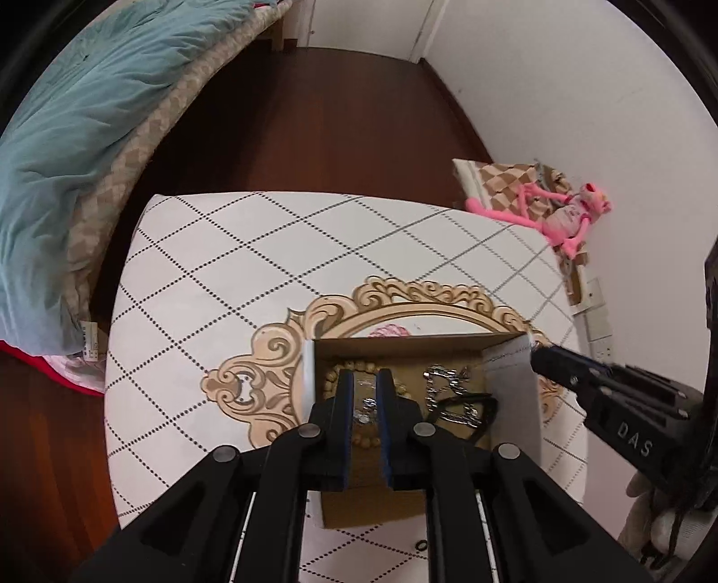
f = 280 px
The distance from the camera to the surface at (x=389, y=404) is 3.6 in.
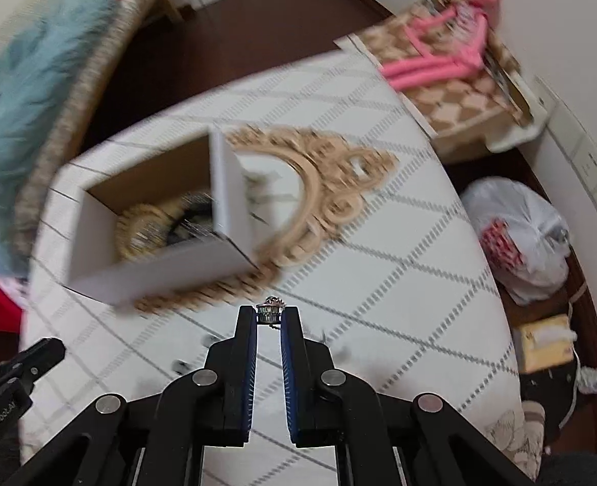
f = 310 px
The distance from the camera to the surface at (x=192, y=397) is 2.6 in.
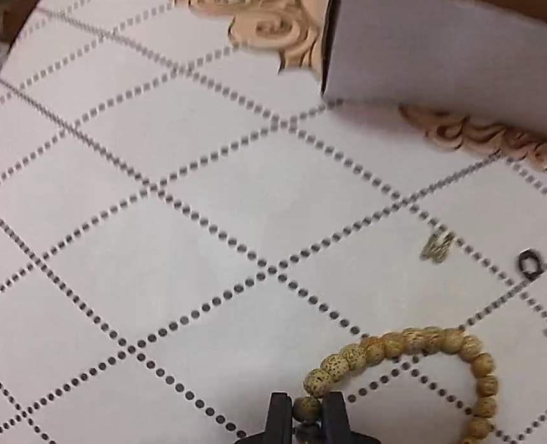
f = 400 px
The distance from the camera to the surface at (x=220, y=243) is 6.1 in.
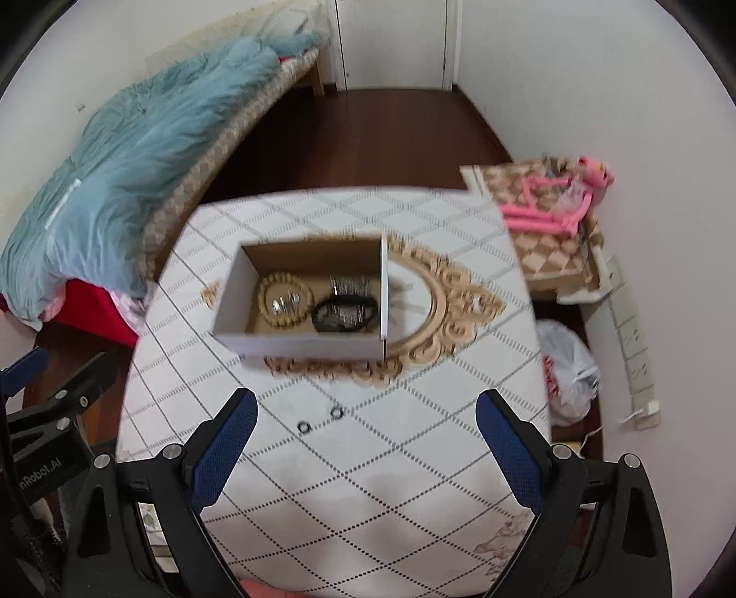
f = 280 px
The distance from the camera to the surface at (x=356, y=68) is 63.0 in.
